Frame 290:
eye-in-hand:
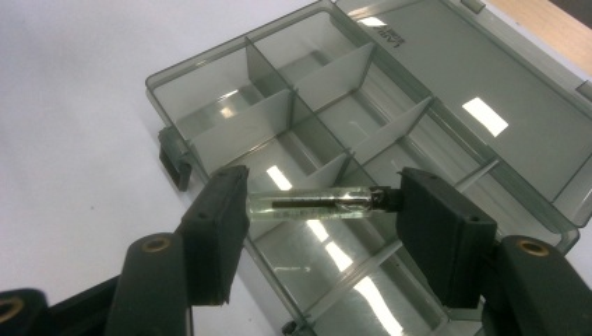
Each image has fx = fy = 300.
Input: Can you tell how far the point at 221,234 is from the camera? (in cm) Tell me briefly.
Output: Roughly 6.8 cm from the viewpoint.
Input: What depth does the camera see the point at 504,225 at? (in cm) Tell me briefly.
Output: Its depth is about 18.5 cm.
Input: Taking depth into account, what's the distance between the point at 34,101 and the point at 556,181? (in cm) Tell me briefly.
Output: About 34.3 cm.
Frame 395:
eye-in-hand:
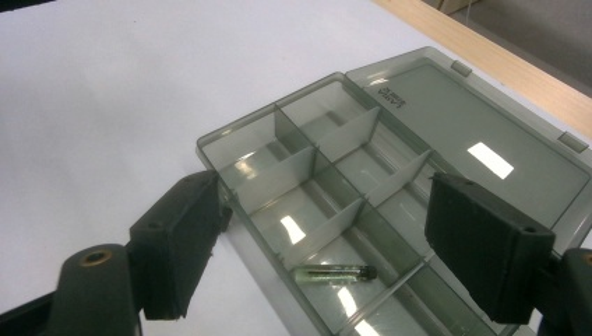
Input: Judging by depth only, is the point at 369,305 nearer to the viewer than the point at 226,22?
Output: yes
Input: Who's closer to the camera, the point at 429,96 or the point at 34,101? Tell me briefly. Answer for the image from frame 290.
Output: The point at 429,96 is closest.
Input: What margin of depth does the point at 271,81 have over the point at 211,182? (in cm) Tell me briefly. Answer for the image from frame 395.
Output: Just about 22.2 cm.
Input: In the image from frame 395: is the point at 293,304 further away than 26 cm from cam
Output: no
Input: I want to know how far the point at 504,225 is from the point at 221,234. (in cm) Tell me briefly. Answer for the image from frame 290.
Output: Estimated: 18.8 cm.
